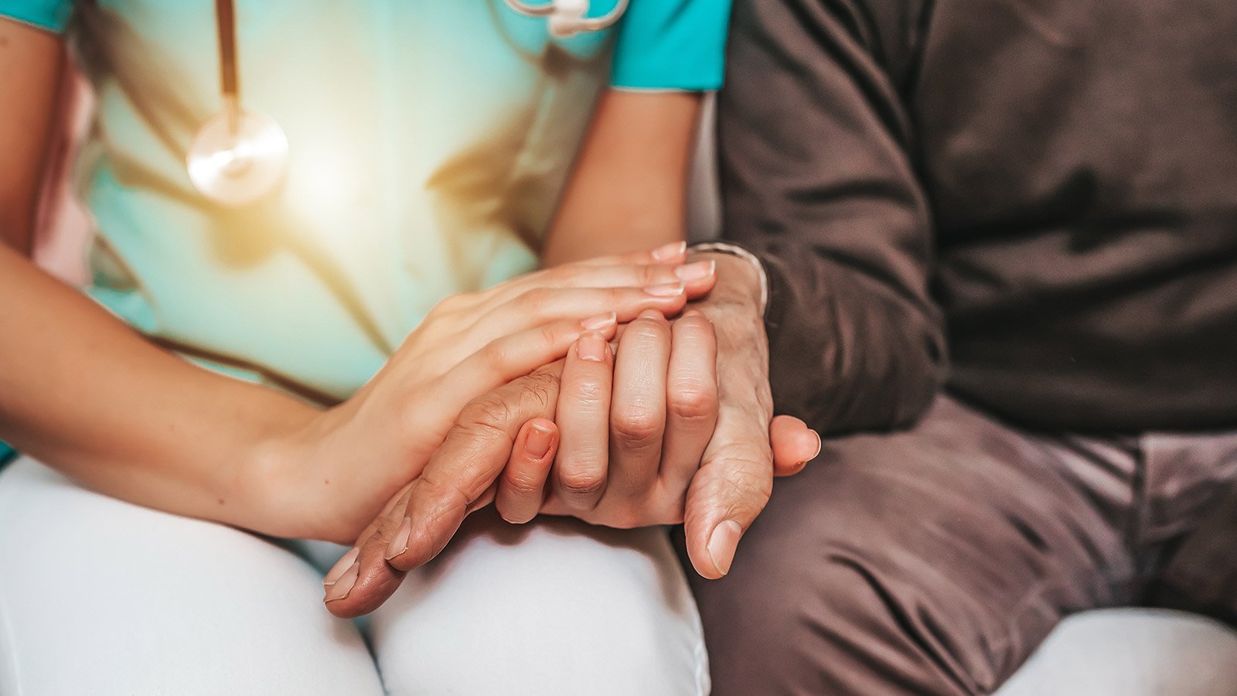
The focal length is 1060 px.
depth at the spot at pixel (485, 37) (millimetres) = 482
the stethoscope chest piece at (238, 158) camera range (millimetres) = 455
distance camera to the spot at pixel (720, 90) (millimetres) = 577
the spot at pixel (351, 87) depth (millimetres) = 471
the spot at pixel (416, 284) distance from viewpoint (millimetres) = 491
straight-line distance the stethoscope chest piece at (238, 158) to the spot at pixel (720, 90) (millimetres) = 257
